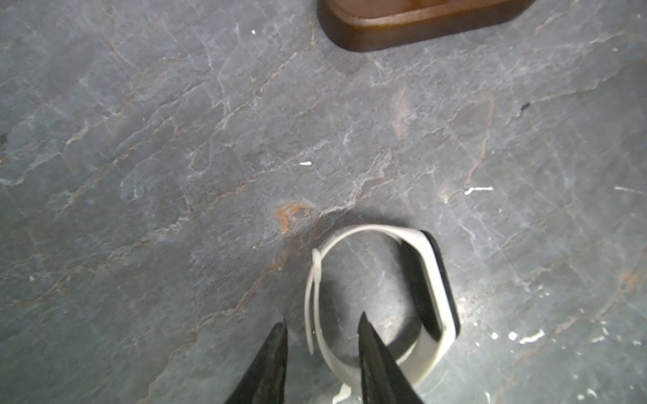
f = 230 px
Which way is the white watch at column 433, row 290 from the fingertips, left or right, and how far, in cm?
Right: 4.7 cm
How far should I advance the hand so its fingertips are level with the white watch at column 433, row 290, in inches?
0.3 in
